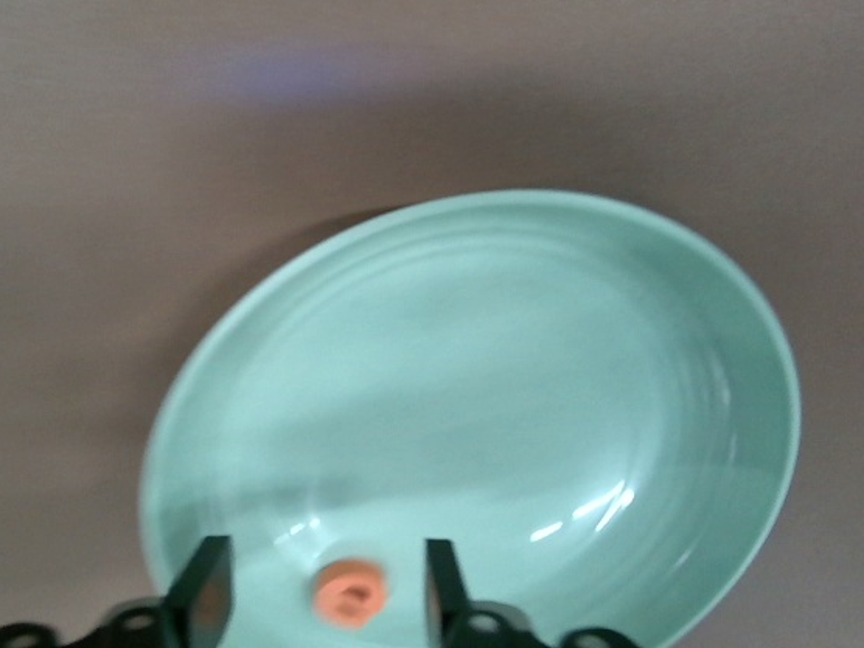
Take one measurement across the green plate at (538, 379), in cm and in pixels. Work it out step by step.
True size ≈ 19.2 cm
Edges: (143, 530), (793, 362)
Size in the image = √((793 - 143)² + (530 - 362)²) = 671 px
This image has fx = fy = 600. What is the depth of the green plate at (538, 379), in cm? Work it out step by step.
Distance = focal length × true size / size in the image = 600 × 19.2 / 671 = 17.2 cm
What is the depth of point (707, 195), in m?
0.172
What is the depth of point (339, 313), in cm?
16.9
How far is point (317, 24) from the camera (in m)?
0.143
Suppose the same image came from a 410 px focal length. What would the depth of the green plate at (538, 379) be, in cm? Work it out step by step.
Distance = focal length × true size / size in the image = 410 × 19.2 / 671 = 11.7 cm
